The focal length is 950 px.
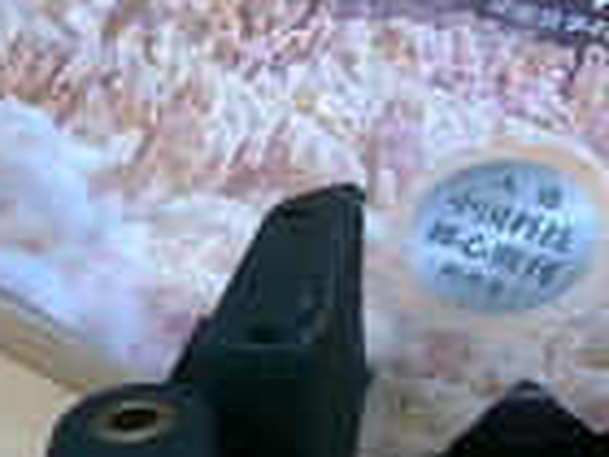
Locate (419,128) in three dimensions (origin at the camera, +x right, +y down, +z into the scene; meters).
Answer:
(0.015, -0.013, 0.118)

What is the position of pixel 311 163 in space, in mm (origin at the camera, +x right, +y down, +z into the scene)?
(1, -8, 118)

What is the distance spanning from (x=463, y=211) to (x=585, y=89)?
0.03 m

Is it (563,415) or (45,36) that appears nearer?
(563,415)

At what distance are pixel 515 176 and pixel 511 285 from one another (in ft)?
0.05

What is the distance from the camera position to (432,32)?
13.7 centimetres

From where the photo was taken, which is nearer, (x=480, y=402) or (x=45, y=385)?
(x=480, y=402)

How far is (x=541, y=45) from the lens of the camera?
0.12 meters

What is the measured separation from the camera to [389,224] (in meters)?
0.11

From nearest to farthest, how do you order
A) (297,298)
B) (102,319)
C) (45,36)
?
(297,298), (102,319), (45,36)

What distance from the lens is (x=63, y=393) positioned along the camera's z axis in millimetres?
125

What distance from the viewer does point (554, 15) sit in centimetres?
12.8

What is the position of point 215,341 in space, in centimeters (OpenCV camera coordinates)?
(-0.6, 0.8, 7.2)

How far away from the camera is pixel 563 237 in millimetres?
100

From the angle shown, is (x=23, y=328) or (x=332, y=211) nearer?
(x=332, y=211)

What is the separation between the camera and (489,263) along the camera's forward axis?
101mm

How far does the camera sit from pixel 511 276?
0.10m

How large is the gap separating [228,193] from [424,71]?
3.1cm

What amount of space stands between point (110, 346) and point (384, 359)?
0.04 m

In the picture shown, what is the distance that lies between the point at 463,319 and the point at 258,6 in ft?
0.24

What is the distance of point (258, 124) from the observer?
0.444ft

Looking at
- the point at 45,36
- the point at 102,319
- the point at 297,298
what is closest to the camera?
the point at 297,298
